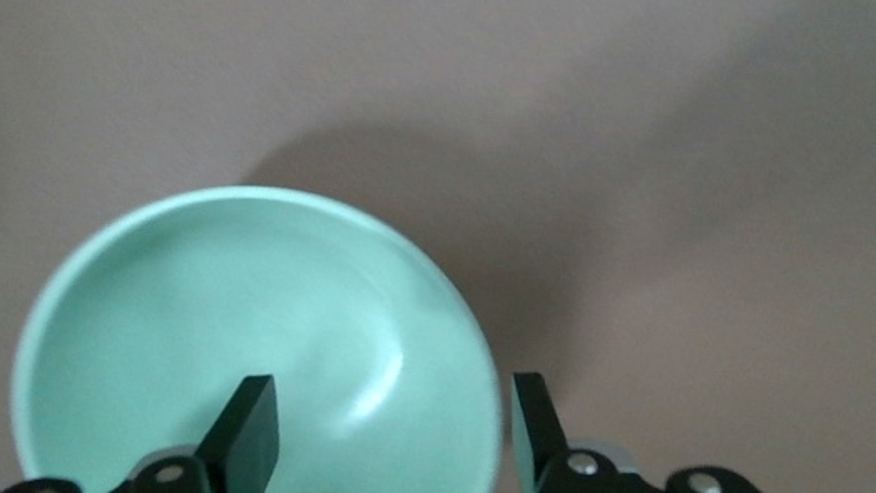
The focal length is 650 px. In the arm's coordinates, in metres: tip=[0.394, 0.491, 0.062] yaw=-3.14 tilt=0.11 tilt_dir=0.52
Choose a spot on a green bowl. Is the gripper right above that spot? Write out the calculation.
Green bowl: pixel (211, 286)
Where the gripper would land: (415, 322)
Gap right in the image: about -0.067 m
Gap up in the image: about 0.011 m
Image right, in the arm's axes = (cos(yaw), sin(yaw)) = (cos(-3.14), sin(-3.14)) = (-1.000, -0.002)
Image up, in the arm's axes = (-sin(yaw), cos(yaw)) = (0.002, -1.000)
Move = gap right * image right + gap up * image up = -0.067 * (-1.000, -0.002) + 0.011 * (0.002, -1.000) = (0.067, -0.011) m
New position = tip + move = (0.394, 0.491) + (0.067, -0.011) = (0.461, 0.480) m
Length of the move = sqrt(0.067^2 + (-0.011)^2) = 0.068 m
Lined up (within 0.02 m)? 0.068 >= 0.02, so no
